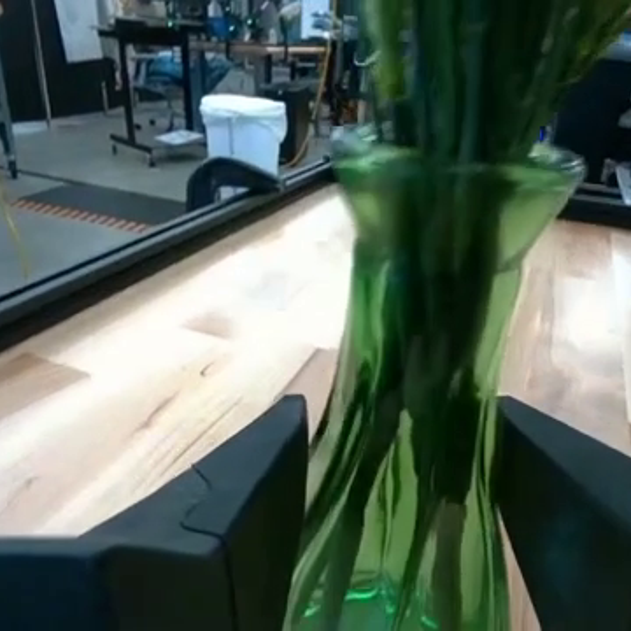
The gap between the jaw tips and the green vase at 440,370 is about 2.4 centimetres.
